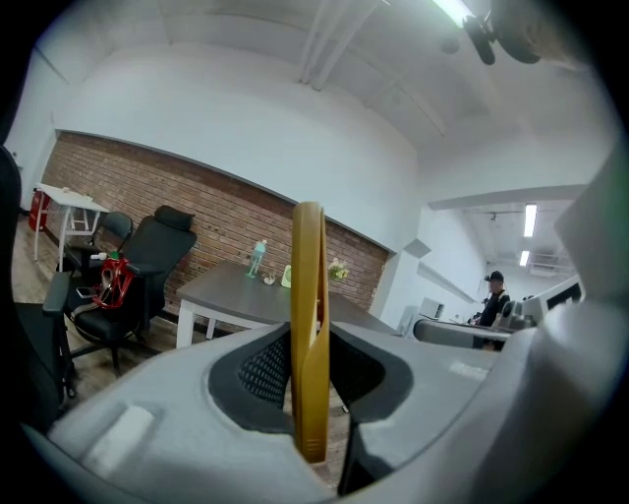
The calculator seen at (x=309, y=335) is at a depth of 8cm.
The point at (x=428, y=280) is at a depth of 203cm.
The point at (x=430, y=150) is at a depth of 165cm.
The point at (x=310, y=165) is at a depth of 122cm.
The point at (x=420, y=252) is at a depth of 166cm.
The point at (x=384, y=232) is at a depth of 156cm.
